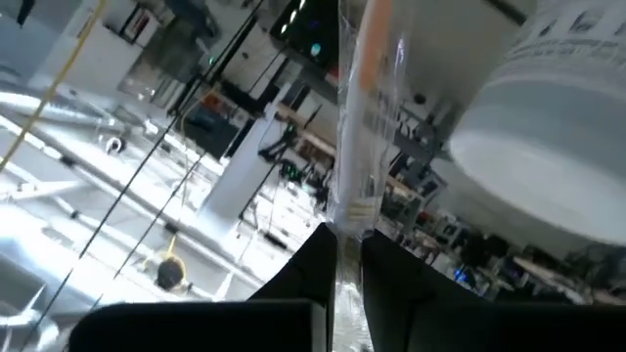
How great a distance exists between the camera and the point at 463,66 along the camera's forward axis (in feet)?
6.592

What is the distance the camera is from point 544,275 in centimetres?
231.6

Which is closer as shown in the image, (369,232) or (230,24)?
(369,232)

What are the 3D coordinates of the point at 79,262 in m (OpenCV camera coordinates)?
(-2.545, 0.899, 3.383)

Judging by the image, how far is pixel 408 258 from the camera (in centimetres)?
7.8

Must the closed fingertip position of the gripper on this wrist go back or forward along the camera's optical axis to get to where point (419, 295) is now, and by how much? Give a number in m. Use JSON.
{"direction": "back", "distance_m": 0.049}

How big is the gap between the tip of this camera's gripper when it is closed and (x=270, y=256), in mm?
3535

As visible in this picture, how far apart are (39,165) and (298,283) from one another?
425.0 cm

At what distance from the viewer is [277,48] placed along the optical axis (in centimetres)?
229.1

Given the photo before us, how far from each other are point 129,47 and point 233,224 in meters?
2.773

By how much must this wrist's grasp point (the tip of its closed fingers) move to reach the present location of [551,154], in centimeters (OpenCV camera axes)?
(8.1, -2.8, 1.2)

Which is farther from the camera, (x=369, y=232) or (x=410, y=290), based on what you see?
(x=369, y=232)

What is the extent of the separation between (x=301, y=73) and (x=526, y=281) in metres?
4.980

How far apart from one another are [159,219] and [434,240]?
4.393m

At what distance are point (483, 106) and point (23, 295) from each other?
13.268 feet

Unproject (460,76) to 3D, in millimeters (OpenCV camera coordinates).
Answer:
(980, -695, 2132)

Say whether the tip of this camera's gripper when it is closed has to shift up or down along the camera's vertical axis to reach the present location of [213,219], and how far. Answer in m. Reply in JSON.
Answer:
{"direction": "down", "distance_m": 0.415}

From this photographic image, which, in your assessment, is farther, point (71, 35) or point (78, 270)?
point (71, 35)

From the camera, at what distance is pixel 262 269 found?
3545 millimetres

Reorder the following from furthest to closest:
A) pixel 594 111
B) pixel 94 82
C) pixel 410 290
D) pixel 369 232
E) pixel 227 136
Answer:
pixel 94 82 → pixel 227 136 → pixel 594 111 → pixel 369 232 → pixel 410 290

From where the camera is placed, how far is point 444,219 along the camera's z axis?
5507mm

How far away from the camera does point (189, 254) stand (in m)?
3.761

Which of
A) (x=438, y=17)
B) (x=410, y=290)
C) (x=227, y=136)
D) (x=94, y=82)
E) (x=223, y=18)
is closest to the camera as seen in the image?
(x=410, y=290)

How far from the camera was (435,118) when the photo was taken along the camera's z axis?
296.6 centimetres

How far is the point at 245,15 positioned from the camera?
10.645ft

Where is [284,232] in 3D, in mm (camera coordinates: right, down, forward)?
(-329, 556, 3335)

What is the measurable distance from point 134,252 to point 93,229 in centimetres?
51.3
